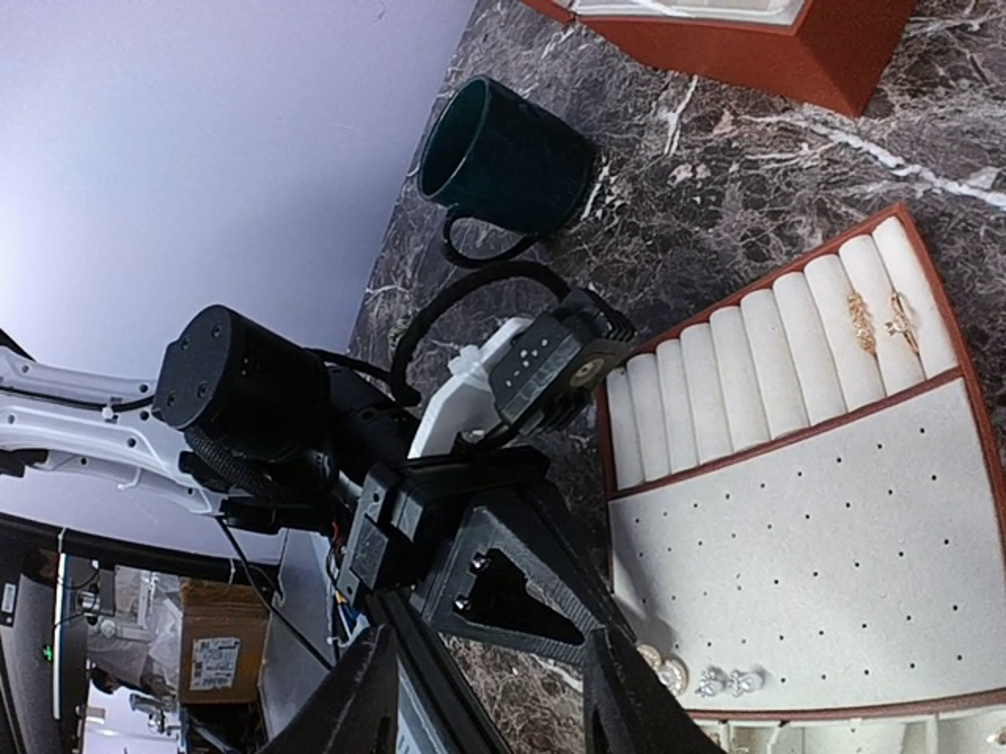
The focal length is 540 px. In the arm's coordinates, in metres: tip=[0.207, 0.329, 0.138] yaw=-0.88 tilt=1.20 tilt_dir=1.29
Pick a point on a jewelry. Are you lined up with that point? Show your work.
Jewelry: pixel (899, 325)
Going straight down, the gripper lands at: (764, 615)
Gap right in the picture ≈ 0.066 m
Gap up in the picture ≈ 0.077 m
Picture right, in the arm's axes = (cos(yaw), sin(yaw)) = (cos(-0.88), sin(-0.88)) = (0.637, -0.771)
Picture up, in the arm's axes = (-sin(yaw), cos(yaw)) = (0.771, 0.637)
Move = gap right · picture right + gap up · picture up = 0.066 · (0.637, -0.771) + 0.077 · (0.771, 0.637) = (0.101, -0.002) m
Goal = tip + move = (0.207, 0.329) + (0.101, -0.002) = (0.308, 0.327) m
Length of the move = √(0.101² + (-0.002)²) = 0.101 m
Lined up (within 0.02 m)? 0.101 ≥ 0.02, so no
